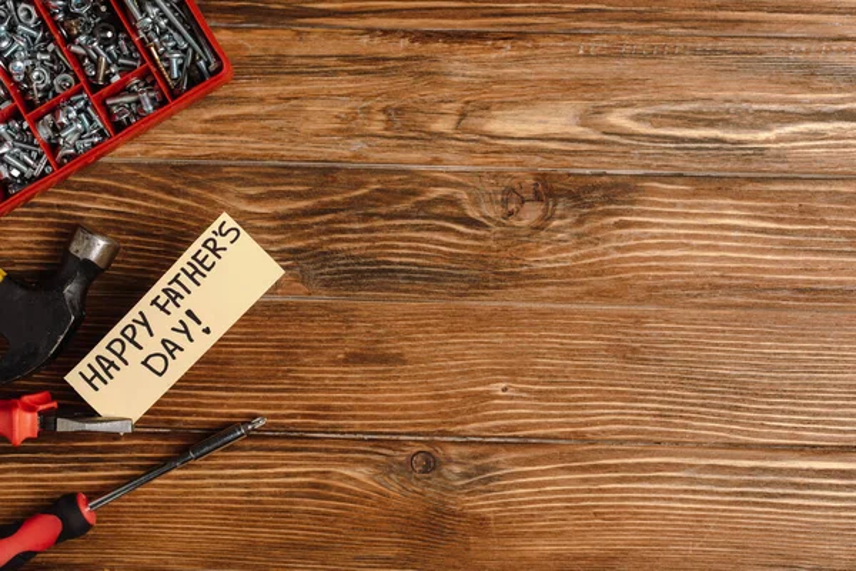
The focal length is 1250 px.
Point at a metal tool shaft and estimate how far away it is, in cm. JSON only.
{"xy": [184, 458], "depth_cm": 71.0}
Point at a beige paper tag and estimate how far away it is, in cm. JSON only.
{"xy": [174, 323], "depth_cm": 70.1}
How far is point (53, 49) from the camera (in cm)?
70.5
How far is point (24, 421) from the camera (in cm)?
68.6
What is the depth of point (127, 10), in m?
0.703
